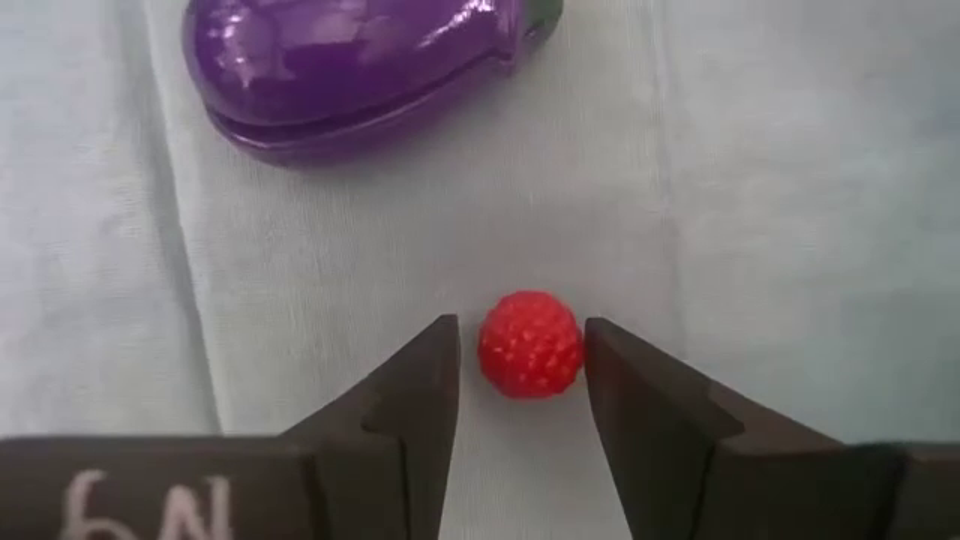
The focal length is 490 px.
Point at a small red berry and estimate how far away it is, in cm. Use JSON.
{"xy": [530, 345], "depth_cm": 10.1}
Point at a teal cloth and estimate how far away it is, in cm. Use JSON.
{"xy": [750, 225], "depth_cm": 11.7}
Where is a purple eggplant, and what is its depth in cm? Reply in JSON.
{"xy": [362, 68], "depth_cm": 8.4}
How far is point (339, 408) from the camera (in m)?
0.067
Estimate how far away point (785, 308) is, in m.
0.118
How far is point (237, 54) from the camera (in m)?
0.082
